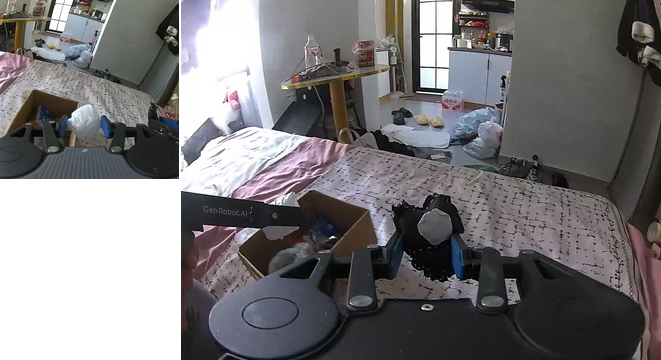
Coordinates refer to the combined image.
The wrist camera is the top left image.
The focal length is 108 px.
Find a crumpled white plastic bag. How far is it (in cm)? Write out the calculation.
Position in the image: (84, 122)
Edge pixels: (75, 110), (96, 133)
Size in pixels = √((96 - 75)² + (133 - 110)²) = 31 px
Real size ≈ 4.2 cm
Distance from the camera = focal length × real size / size in pixels = 108 × 4.2 / 31 = 14.6 cm
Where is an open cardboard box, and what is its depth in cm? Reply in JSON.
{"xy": [51, 101], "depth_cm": 32.8}
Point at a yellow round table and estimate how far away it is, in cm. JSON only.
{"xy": [19, 20], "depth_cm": 50.7}
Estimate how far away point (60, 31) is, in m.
2.813
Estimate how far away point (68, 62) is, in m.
1.685
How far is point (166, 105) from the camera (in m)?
0.695
